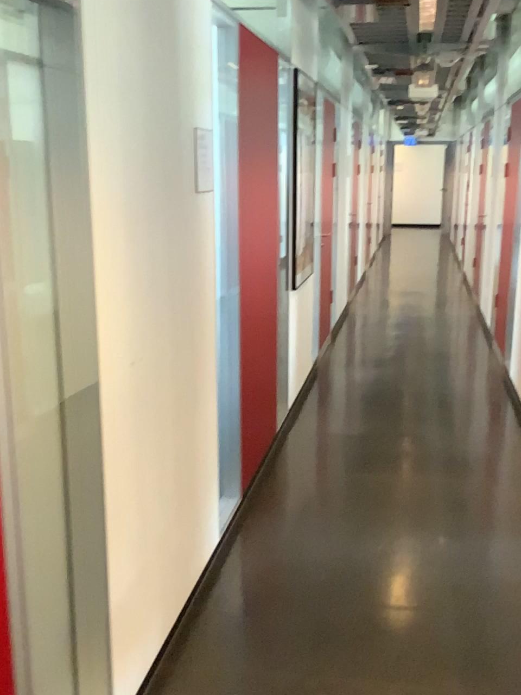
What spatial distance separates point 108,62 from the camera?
2.07 meters

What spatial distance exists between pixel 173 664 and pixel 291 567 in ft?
2.62

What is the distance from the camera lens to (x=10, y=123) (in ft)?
6.09

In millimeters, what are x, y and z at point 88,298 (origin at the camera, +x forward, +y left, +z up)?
(2114, 416, 117)

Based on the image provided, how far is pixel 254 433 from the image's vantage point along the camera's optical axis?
427 centimetres

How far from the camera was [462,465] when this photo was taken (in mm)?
4616

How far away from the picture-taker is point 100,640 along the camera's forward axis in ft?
7.48

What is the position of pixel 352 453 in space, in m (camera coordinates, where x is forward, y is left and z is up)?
(4.84, -0.52, -0.60)

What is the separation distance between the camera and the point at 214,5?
328 centimetres

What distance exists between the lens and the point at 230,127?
3546mm

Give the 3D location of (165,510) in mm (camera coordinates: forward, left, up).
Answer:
(2740, 302, -517)

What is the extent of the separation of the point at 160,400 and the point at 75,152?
879 mm

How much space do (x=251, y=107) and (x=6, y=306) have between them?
2.41 m

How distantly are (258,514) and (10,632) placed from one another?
2.40m

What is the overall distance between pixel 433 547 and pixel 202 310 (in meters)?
1.46

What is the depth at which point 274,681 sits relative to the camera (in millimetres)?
2685

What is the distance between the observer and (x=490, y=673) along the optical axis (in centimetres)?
271
